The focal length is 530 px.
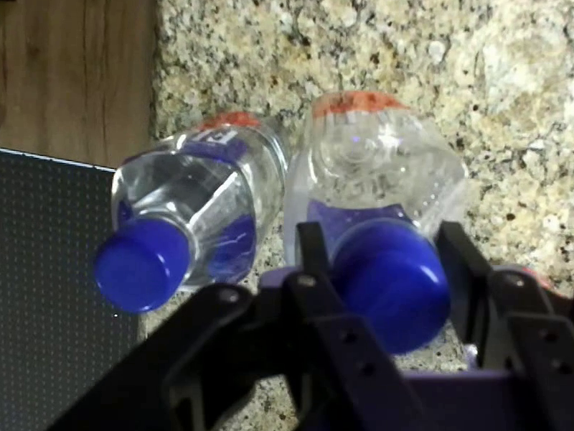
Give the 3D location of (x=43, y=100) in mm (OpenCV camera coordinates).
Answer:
(-596, -280, 1285)

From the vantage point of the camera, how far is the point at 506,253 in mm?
344

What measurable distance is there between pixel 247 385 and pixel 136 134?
123.6 centimetres

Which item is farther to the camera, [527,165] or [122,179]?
[527,165]

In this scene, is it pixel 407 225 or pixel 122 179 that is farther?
pixel 122 179

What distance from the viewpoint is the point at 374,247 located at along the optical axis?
0.431ft

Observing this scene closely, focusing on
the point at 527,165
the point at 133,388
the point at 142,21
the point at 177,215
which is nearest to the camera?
the point at 133,388

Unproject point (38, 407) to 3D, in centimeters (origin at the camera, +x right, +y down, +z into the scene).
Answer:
(-75.7, 58.5, 161.3)

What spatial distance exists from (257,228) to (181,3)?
0.168 m

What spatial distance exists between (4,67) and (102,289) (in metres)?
1.312

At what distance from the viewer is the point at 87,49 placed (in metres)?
1.226

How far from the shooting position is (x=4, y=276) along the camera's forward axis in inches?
58.10

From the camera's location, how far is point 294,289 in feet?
0.405

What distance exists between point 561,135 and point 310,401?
278 mm

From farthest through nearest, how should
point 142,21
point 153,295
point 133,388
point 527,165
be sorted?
point 142,21
point 527,165
point 153,295
point 133,388

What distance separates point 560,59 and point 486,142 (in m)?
0.061

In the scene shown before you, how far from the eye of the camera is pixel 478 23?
302mm

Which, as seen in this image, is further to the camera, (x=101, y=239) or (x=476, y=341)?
(x=101, y=239)

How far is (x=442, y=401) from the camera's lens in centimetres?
9.1

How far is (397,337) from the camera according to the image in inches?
5.19

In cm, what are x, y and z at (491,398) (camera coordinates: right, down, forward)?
(3.5, 3.2, 9.2)

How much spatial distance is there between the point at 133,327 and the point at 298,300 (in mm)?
1442

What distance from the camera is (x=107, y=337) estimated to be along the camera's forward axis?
1489 mm
